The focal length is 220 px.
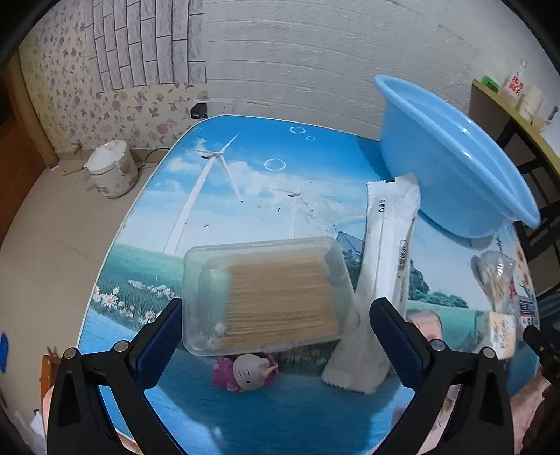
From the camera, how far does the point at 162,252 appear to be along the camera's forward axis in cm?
14.4

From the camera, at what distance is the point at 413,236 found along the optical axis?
17.6 cm

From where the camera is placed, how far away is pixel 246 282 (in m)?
0.14

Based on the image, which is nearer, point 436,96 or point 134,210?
point 134,210

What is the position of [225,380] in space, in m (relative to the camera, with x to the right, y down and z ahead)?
(-0.029, 0.076, 0.093)

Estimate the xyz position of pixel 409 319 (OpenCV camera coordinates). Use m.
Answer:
(0.082, 0.052, 0.110)

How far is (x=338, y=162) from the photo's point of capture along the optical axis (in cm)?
22.1

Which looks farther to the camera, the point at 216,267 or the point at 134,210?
the point at 134,210

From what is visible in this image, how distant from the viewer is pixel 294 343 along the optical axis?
115mm

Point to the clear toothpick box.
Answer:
[268,294]

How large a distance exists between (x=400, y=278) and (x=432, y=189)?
0.318 ft

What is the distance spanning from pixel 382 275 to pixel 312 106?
0.69 meters

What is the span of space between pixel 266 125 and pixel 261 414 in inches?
11.56

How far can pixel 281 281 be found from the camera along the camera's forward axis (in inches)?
5.39

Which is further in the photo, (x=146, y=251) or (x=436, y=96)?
(x=436, y=96)

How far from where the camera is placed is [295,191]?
189 millimetres

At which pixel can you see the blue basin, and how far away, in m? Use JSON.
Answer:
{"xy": [455, 164], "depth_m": 0.116}

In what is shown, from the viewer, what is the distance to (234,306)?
0.13m

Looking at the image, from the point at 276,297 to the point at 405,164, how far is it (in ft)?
0.55

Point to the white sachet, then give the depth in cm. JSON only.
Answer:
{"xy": [385, 280], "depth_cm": 12.5}
